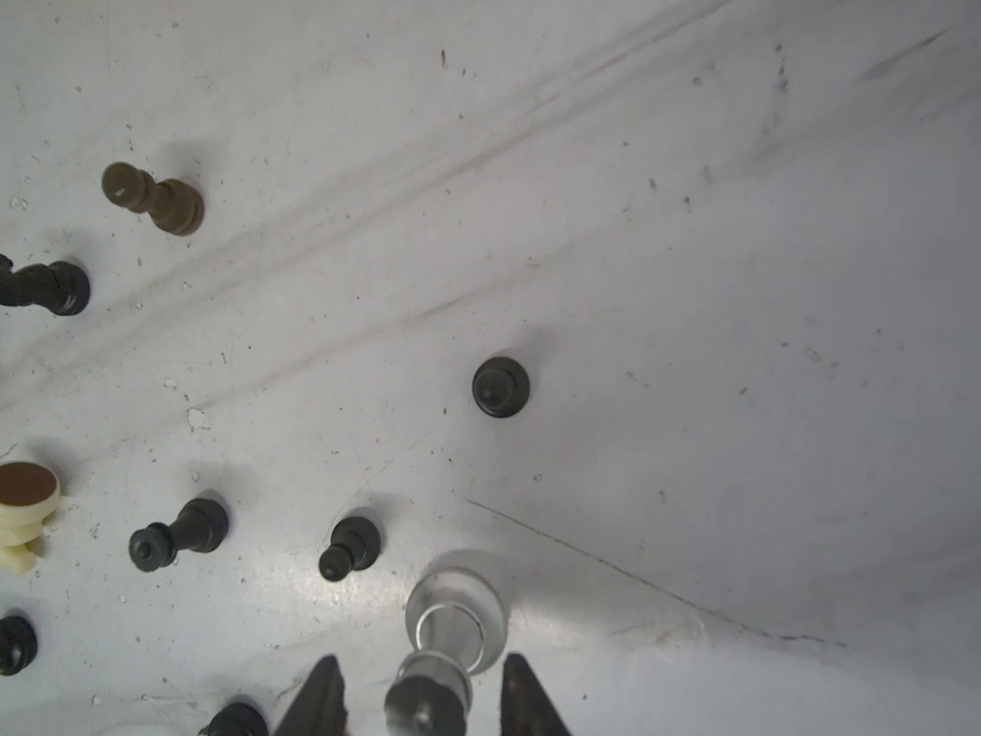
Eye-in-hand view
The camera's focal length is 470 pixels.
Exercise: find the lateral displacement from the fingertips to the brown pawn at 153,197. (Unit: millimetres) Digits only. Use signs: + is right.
-80
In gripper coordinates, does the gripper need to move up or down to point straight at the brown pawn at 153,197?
up
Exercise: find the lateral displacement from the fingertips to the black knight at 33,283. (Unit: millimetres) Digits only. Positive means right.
-127
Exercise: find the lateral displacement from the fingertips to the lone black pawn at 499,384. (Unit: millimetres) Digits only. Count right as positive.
+20
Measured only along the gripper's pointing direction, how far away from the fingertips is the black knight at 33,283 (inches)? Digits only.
3.5
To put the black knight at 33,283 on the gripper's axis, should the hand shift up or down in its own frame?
up
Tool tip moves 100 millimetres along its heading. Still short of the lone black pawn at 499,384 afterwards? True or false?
false
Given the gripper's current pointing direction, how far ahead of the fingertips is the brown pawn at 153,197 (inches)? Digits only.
3.4
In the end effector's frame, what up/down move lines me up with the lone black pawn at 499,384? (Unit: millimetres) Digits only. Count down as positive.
-37
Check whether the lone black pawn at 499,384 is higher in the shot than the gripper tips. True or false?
true
